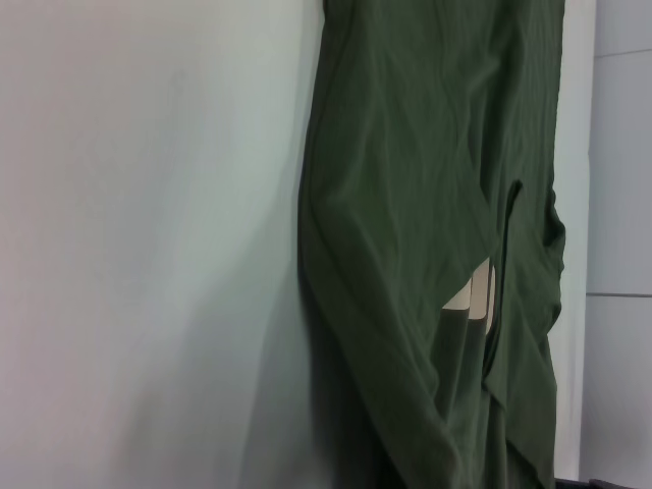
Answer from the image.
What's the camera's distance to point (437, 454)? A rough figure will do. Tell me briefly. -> Point (437, 454) has a depth from the camera of 22 centimetres.
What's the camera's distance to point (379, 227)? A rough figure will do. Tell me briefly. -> Point (379, 227) has a depth from the camera of 24 centimetres.
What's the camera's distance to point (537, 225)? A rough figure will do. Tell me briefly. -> Point (537, 225) has a depth from the camera of 54 centimetres.
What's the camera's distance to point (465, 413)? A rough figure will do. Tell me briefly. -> Point (465, 413) has a depth from the camera of 35 centimetres.
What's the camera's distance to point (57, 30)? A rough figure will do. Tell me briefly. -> Point (57, 30) has a depth from the camera of 13 centimetres.
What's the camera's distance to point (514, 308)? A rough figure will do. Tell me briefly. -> Point (514, 308) has a depth from the camera of 44 centimetres.
